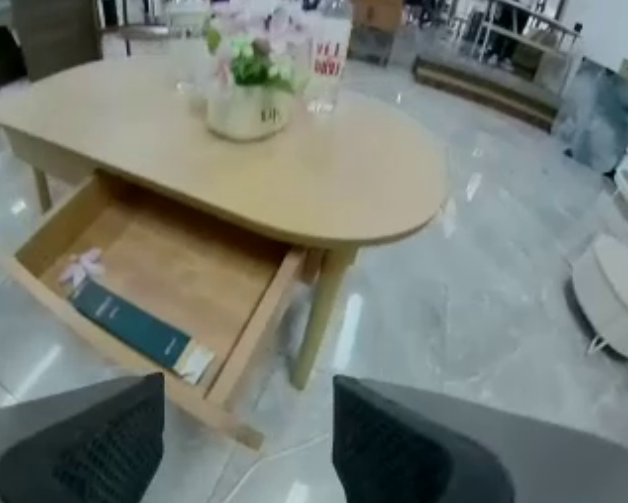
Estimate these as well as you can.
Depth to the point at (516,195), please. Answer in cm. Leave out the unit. 144
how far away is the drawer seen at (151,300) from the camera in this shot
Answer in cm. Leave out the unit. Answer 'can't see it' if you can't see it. 34
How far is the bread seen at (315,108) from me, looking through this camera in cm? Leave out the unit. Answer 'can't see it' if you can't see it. can't see it
